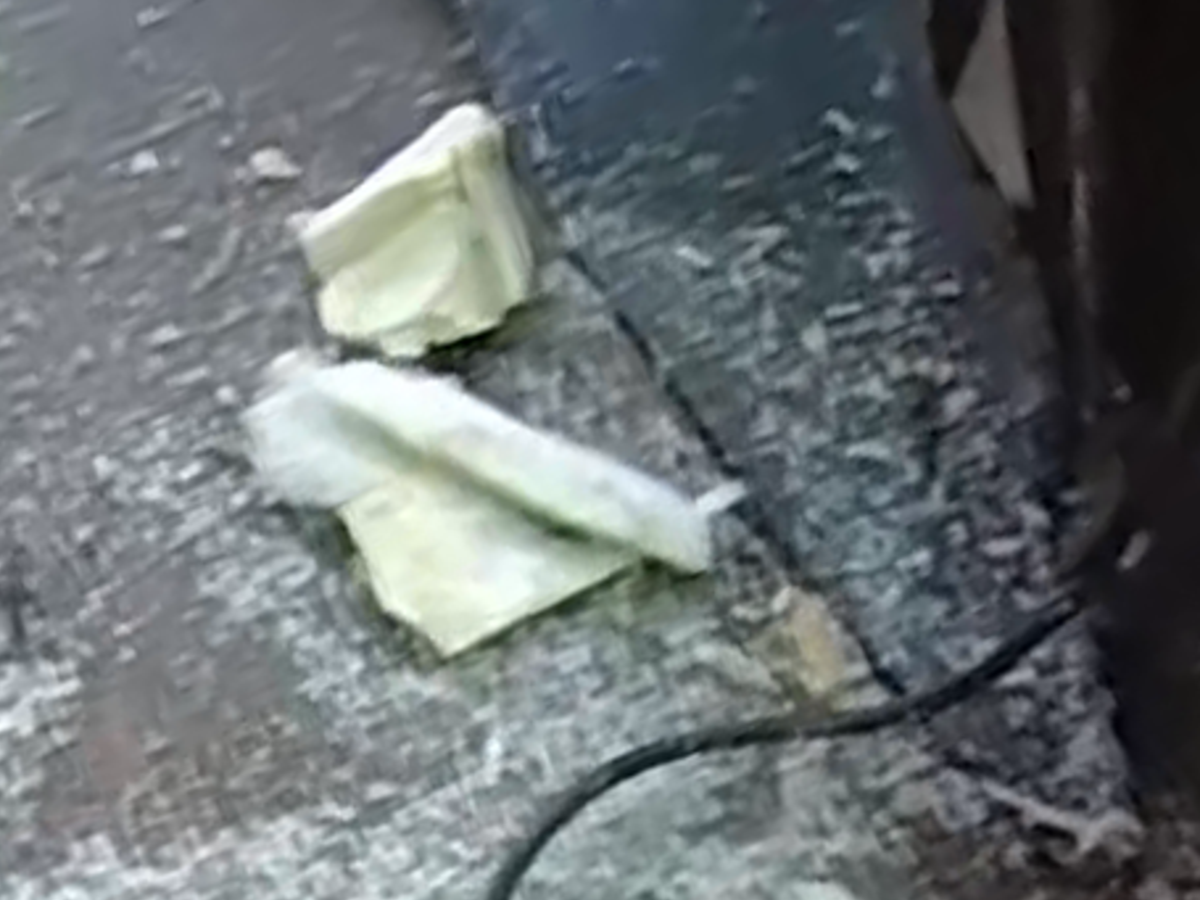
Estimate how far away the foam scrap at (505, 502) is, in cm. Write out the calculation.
Edges: (265, 371), (701, 573)
True size ≈ 12.8 cm
Size in pixels = √((701 − 265)² + (573 − 371)²) = 481 px
Focal length ≈ 2090 px
Distance from the camera = focal length × true size / size in pixels = 2090 × 12.8 / 481 = 55.6 cm
